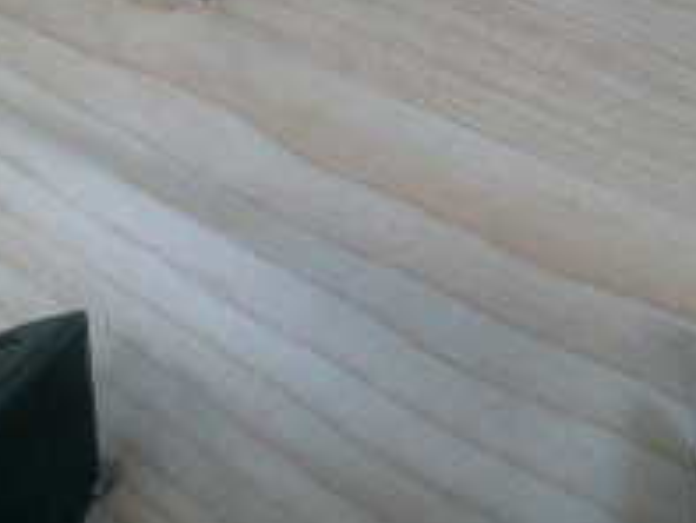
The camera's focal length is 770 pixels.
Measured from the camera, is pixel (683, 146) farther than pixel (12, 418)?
Yes
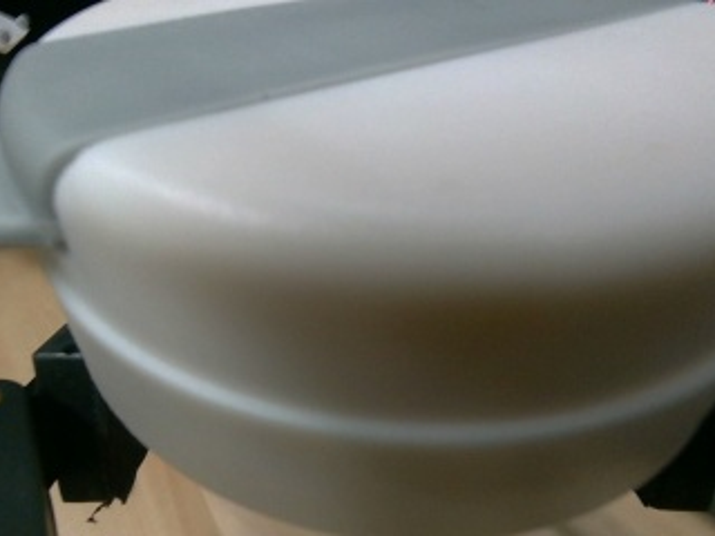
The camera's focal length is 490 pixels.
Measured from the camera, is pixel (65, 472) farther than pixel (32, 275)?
No
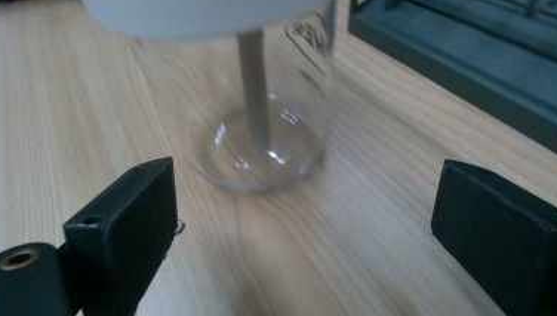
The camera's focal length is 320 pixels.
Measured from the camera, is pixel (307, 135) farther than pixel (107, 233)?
Yes
